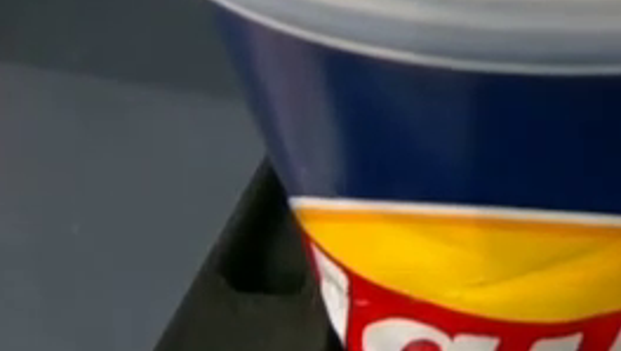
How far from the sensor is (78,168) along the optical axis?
305 mm

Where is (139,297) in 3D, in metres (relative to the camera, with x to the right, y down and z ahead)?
(-0.052, 0.038, 0.267)

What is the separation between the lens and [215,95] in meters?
0.314

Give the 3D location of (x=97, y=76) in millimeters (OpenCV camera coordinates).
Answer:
(-83, -41, 331)

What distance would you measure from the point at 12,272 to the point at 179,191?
0.058m

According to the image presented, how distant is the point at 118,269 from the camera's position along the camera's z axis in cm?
27.6

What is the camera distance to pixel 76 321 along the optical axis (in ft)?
0.878

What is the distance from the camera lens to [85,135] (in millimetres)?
314

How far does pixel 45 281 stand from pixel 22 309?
0.011 metres

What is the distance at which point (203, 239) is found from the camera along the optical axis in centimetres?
27.6

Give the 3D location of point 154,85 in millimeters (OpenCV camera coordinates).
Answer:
(-60, -36, 323)

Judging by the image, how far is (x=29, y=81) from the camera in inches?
13.26

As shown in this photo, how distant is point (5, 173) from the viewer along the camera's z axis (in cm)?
31.0

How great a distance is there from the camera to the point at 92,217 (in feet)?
0.950
